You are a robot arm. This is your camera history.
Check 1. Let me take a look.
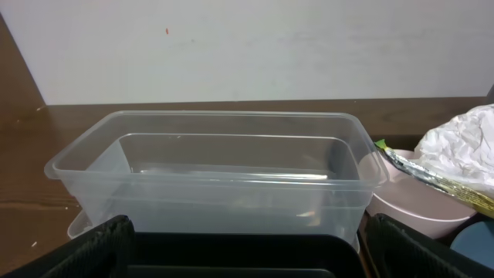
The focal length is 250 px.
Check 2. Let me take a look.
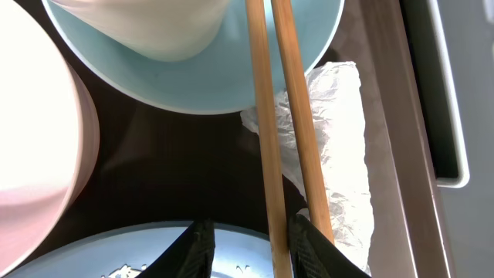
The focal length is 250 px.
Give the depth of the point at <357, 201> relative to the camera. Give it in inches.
4.5 inches
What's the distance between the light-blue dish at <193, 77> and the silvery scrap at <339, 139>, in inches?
3.2 inches
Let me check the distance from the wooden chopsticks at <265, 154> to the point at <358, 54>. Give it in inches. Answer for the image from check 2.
4.2 inches
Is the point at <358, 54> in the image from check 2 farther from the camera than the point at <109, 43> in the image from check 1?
nope
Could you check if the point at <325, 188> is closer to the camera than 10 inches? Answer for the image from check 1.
yep
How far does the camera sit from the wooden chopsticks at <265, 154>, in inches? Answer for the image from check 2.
3.6 inches
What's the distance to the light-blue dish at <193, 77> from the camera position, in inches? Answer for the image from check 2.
5.3 inches
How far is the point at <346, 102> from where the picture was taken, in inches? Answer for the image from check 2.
4.7 inches
